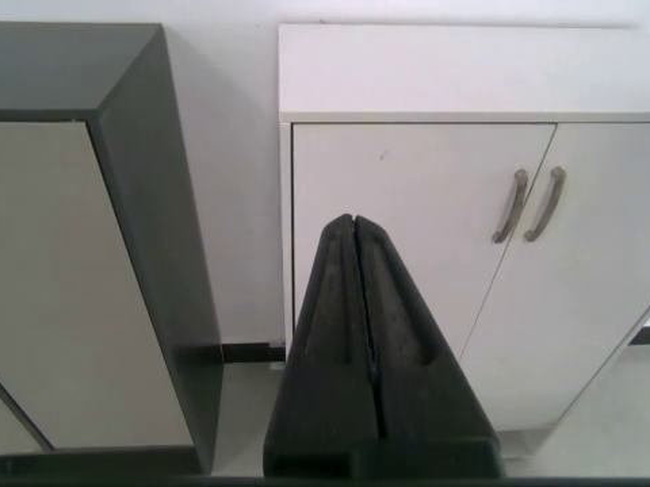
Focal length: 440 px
Query: dist the spot at 232,153 to the spot at 393,99? Give it in millimeters. Format: JSON
Result: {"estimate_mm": 444}
Query: Depth check: is the spot at 232,153 in front of the spot at 393,99 from the camera's point of view? Format: JSON
Result: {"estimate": false}
Query: I'm wondering how far the spot at 104,342 is from the spot at 528,76. Give it in millimeters. Format: JSON
Result: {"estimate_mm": 697}
Query: Can you tell me which is farther away, the spot at 555,165 or the spot at 528,466? Format: JSON
Result: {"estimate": "spot at 528,466"}
Query: The spot at 104,342 is it farther from camera than the spot at 528,76? Format: JSON
Result: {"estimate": true}
Query: Can you tell how far the spot at 363,123 is from the camera? Give it in millimeters. Format: JSON
Result: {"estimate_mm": 462}
